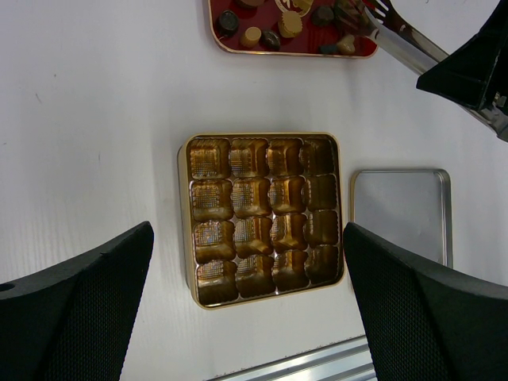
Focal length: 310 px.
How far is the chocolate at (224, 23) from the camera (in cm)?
38.4
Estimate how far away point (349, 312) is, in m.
0.438
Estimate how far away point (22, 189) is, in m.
0.307
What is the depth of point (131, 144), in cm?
34.1
